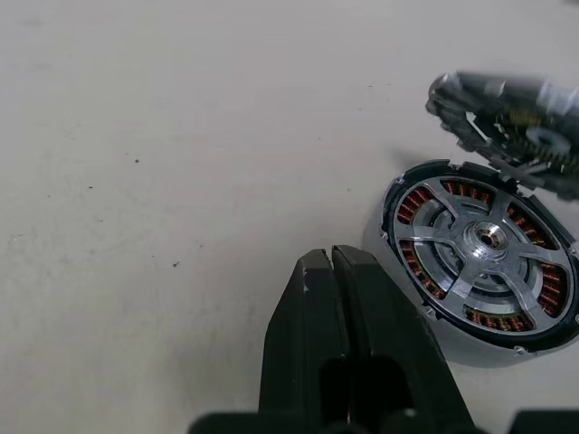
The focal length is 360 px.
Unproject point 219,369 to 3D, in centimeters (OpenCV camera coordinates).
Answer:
(-2.4, 5.0, 12.0)

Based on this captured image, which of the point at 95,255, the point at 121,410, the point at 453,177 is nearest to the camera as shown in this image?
the point at 121,410

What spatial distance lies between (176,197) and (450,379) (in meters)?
0.128

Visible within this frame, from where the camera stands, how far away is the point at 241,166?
173 mm

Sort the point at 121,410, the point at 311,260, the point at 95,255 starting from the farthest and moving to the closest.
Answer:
the point at 95,255 > the point at 121,410 > the point at 311,260

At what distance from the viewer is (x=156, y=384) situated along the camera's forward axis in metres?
0.115

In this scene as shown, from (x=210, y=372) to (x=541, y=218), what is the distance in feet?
0.502

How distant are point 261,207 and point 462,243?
8.6 cm

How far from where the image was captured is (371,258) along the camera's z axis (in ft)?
0.285

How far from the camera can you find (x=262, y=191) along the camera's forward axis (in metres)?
0.166

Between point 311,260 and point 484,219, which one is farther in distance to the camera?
point 484,219

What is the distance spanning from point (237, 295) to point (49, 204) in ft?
0.284

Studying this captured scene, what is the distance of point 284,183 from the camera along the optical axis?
171mm

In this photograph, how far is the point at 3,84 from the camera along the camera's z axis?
6.98 inches

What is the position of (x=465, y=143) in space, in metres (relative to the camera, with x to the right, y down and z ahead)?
(0.079, -0.035, 0.158)

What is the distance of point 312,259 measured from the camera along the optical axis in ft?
0.288

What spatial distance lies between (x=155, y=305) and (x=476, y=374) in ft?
0.411

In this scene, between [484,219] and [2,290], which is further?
[484,219]

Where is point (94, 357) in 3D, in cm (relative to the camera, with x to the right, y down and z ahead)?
(-6.4, 4.5, 11.6)

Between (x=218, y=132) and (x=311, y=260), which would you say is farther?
(x=218, y=132)

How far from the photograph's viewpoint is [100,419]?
10.7cm

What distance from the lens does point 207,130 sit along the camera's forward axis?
182 mm

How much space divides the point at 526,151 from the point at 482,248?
0.042 m
